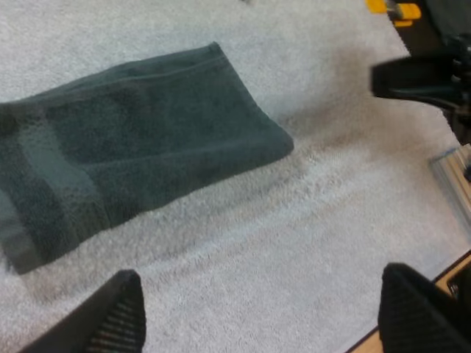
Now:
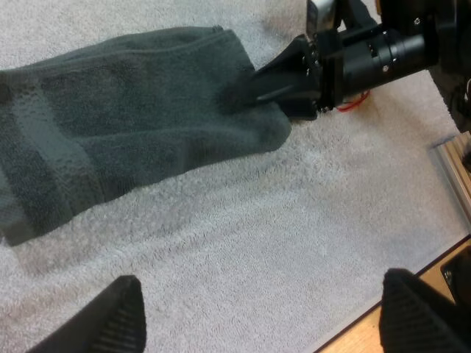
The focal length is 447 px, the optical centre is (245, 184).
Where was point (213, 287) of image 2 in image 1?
[219, 309]
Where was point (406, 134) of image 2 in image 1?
[407, 148]
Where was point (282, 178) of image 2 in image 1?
[285, 197]
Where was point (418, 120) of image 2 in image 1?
[418, 134]
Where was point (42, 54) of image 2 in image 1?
[46, 85]
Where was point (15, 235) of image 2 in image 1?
[23, 264]
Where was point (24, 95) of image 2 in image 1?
[30, 126]
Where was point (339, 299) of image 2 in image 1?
[346, 317]
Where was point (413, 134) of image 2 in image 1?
[414, 148]
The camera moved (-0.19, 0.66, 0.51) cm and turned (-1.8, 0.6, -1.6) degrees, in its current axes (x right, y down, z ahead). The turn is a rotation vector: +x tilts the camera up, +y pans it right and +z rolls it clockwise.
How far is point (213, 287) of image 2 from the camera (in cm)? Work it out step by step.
Same point in image 1: (219, 309)
Lens distortion: small
Without the rotation = (219, 309) rotated by (1.8, -0.6, 1.6) degrees = (211, 293)
Shift in y = 293 − 287 = 6 px, too small to triangulate
Estimated depth ≈ 39.6 cm
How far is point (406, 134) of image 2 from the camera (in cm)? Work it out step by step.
Same point in image 1: (407, 148)
Lens distortion: small
Without the rotation = (407, 148) rotated by (1.8, -0.6, 1.6) degrees = (403, 138)
Shift in y = 138 − 134 = 4 px, too small to triangulate
Estimated depth ≈ 59.9 cm
